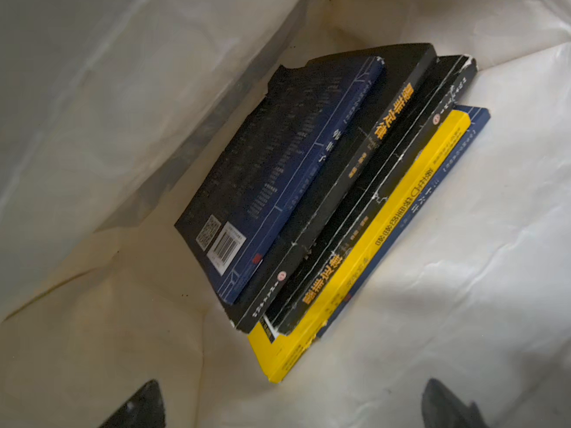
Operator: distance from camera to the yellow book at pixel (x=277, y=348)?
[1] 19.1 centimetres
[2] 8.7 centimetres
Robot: 1
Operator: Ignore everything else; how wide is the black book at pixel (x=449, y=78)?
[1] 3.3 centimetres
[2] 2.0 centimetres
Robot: 2
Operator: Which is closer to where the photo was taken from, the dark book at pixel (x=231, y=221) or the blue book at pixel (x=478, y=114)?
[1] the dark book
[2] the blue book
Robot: 2
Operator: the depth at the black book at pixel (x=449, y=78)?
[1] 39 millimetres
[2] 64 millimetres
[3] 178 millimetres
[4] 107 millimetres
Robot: 3
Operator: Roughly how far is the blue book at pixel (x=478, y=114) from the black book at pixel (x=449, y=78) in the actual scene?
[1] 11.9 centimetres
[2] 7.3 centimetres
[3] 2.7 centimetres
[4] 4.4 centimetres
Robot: 3
